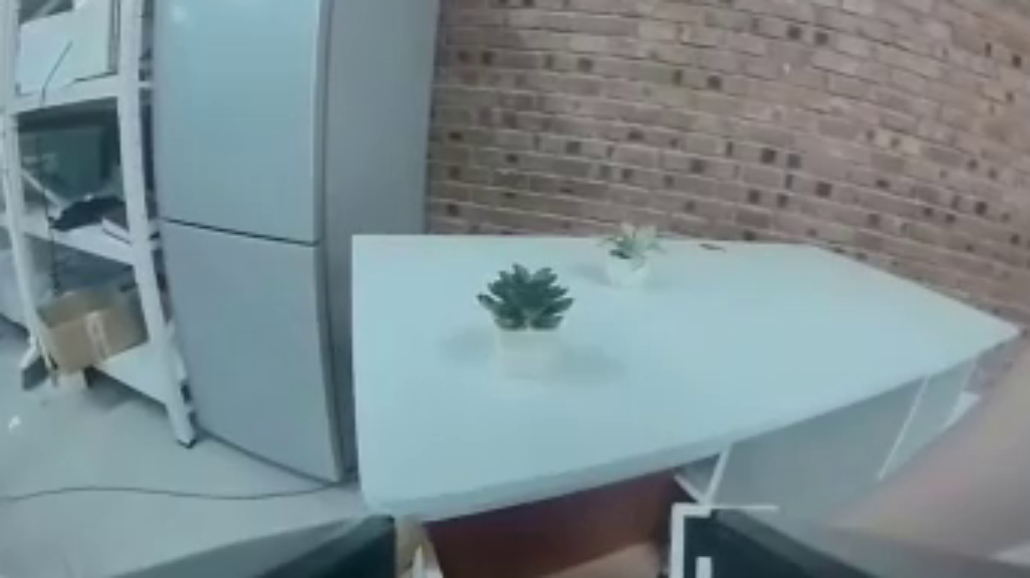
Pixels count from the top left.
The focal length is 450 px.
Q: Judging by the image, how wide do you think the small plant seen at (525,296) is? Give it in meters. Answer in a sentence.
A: A grasp on the small plant seen at (525,296) requires a jaw opening of about 0.062m.
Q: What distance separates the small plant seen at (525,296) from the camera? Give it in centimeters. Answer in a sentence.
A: From the viewpoint of this photo, the small plant seen at (525,296) is 34.7cm away.
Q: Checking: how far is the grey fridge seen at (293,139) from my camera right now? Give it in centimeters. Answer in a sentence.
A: The depth of the grey fridge seen at (293,139) is 77.9cm.
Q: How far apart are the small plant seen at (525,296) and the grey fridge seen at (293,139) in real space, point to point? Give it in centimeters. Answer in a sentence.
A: The grey fridge seen at (293,139) lies at a distance from the small plant seen at (525,296) of about 68.7cm.
